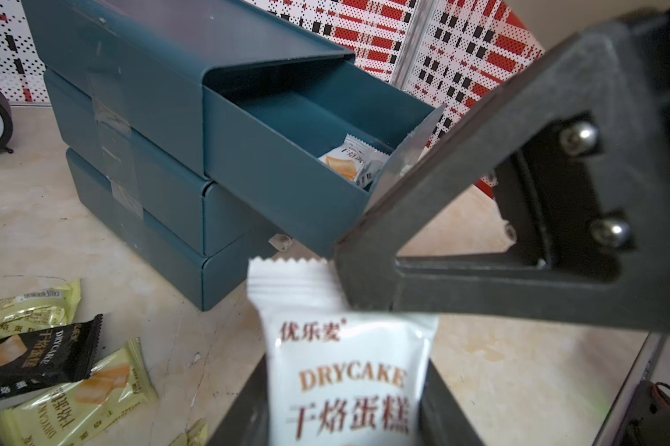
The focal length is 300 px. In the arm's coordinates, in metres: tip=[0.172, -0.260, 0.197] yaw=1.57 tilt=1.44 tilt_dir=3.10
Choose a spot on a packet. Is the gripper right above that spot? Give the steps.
Packet: at (345, 347)
Where the gripper would land: (342, 365)
Gap right in the image ≈ -0.008 m
Gap up in the image ≈ -0.010 m (measured in the arm's xy plane; from this camera angle, the point appears above the landing spot)
Image right, in the arm's axes = (cos(yaw), sin(yaw)) = (cos(1.57), sin(1.57)) = (0.001, 1.000)
Image up, in the arm's axes = (-sin(yaw), cos(yaw)) = (-1.000, 0.001)
Move = gap right × image right + gap up × image up = -0.008 × (0.001, 1.000) + (-0.010) × (-1.000, 0.001) = (0.010, -0.008) m
New position = tip + move = (0.172, -0.260) + (0.010, -0.008) = (0.182, -0.268) m
Distance to move = √(0.010² + (-0.008)²) = 0.013 m
Lined up (within 0.02 m)? 0.013 < 0.02, so yes
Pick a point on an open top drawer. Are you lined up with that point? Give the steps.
Open top drawer: at (272, 175)
Where the gripper would land: (342, 365)
Gap right in the image ≈ -0.041 m
Gap up in the image ≈ 0.099 m
Image right, in the arm's axes = (cos(yaw), sin(yaw)) = (cos(1.57), sin(1.57)) = (0.001, 1.000)
Image up, in the arm's axes = (-sin(yaw), cos(yaw)) = (-1.000, 0.001)
Move = gap right × image right + gap up × image up = -0.041 × (0.001, 1.000) + 0.099 × (-1.000, 0.001) = (-0.099, -0.041) m
New position = tip + move = (0.172, -0.260) + (-0.099, -0.041) = (0.073, -0.301) m
Distance to move = √((-0.099)² + (-0.041)²) = 0.107 m
Lined up (within 0.02 m)? 0.107 ≥ 0.02, so no
